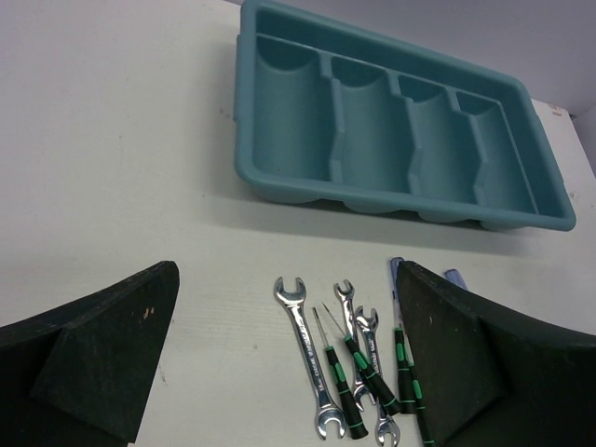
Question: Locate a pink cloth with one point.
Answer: I can't see the pink cloth here.

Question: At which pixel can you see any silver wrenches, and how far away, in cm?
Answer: 304,349, 40.5 cm

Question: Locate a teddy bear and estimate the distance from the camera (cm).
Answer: I don't see the teddy bear anywhere in the frame.

